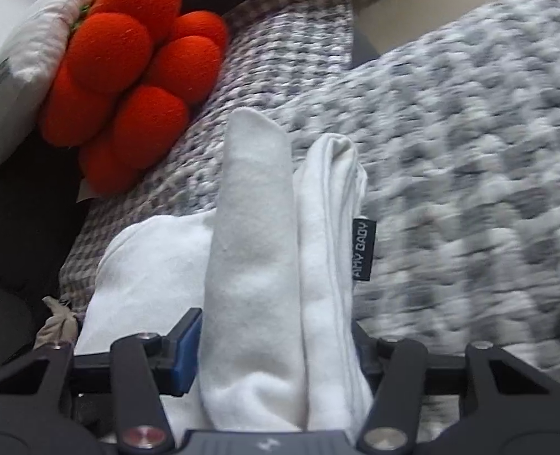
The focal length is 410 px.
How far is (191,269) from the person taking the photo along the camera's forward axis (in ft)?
0.539

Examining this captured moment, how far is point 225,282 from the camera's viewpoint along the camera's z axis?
0.400ft

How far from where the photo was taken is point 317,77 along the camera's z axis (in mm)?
534

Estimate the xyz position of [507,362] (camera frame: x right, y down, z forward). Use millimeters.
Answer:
(50, 30, 77)

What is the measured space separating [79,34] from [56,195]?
36.9 centimetres

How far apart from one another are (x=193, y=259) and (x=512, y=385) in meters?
0.128

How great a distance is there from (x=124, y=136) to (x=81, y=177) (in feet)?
0.931

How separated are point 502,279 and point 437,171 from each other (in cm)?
8.5

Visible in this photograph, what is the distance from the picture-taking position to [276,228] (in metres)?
0.128

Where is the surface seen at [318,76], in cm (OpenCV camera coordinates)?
(5.3, -20.5, 53.6)

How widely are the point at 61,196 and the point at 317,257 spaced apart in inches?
30.98

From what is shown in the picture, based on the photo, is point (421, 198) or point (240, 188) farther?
point (421, 198)

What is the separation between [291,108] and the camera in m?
0.373

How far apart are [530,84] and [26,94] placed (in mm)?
602

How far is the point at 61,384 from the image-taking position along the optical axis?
6.8 cm

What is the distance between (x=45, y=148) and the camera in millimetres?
757

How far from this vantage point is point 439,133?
0.248 metres

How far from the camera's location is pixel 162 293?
16.1 centimetres

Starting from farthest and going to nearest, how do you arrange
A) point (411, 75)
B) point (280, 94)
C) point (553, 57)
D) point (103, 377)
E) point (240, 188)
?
point (280, 94), point (411, 75), point (553, 57), point (240, 188), point (103, 377)

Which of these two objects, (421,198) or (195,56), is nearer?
(421,198)

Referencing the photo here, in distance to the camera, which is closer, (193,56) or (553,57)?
(553,57)

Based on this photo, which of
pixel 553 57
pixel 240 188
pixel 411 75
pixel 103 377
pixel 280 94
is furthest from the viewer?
pixel 280 94

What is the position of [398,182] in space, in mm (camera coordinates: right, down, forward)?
(75, -28, 252)
